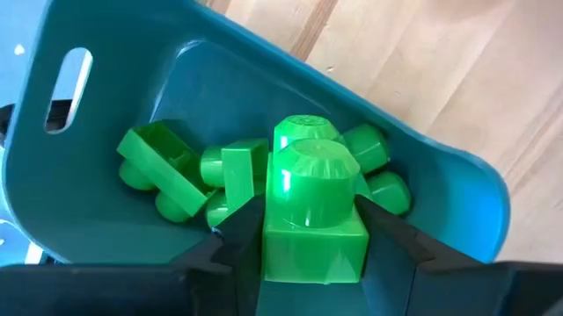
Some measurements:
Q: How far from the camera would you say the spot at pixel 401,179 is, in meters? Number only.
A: 0.168
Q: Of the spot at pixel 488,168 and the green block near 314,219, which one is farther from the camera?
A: spot at pixel 488,168
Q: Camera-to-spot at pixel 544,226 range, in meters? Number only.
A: 0.178
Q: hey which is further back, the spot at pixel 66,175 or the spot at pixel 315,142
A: spot at pixel 66,175
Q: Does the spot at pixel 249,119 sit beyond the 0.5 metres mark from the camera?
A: no
